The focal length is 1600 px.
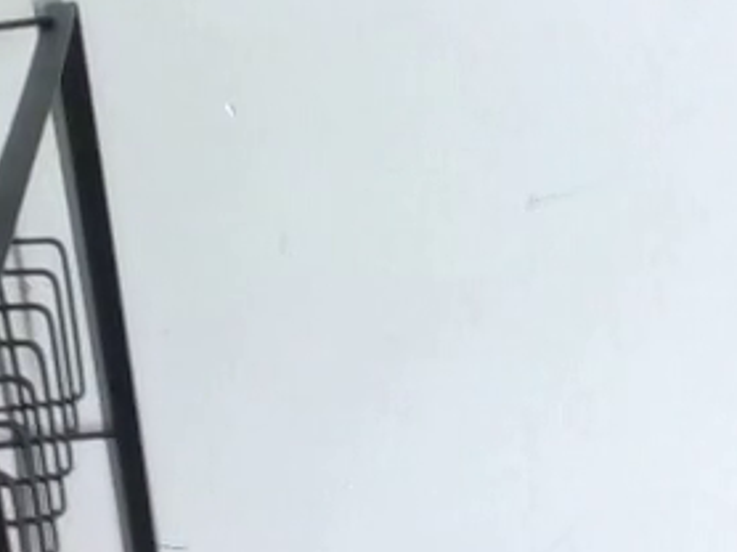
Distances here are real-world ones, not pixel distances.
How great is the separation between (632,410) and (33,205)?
0.937 ft

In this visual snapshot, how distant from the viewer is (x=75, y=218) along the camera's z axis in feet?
2.25

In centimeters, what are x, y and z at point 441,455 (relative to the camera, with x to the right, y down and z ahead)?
(3.3, 8.3, 74.7)

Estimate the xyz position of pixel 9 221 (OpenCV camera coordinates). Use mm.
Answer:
(-103, -16, 456)

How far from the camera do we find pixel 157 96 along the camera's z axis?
666mm

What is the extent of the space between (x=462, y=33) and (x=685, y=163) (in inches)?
4.46

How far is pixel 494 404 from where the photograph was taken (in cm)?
73.8

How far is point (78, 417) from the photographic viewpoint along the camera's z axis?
726 millimetres

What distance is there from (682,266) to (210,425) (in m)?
0.22

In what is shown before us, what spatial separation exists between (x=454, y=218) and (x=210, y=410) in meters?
0.14

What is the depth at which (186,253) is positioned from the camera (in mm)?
695

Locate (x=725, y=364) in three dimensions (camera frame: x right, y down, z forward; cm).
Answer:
(16.0, 4.0, 73.7)

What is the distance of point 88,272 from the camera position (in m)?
0.69

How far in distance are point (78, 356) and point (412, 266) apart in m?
0.15

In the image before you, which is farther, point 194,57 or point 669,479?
point 669,479

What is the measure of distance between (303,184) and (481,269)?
88 millimetres

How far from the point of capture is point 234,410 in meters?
0.73

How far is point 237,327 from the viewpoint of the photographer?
712 millimetres

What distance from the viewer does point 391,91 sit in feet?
2.21
